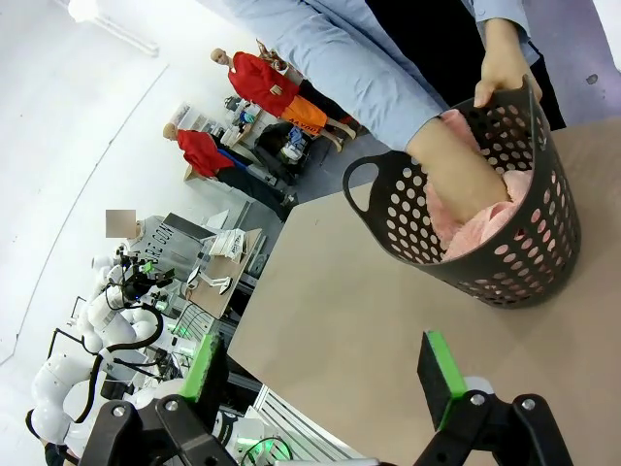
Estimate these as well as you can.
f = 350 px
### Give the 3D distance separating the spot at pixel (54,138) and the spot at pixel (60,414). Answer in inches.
Around 149.9 inches.

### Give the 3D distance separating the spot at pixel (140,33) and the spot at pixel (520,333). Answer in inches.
Around 203.5 inches.

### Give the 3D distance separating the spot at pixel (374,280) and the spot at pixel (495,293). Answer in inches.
Around 14.3 inches.

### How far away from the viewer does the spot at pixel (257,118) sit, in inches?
About 171.7 inches from the camera.

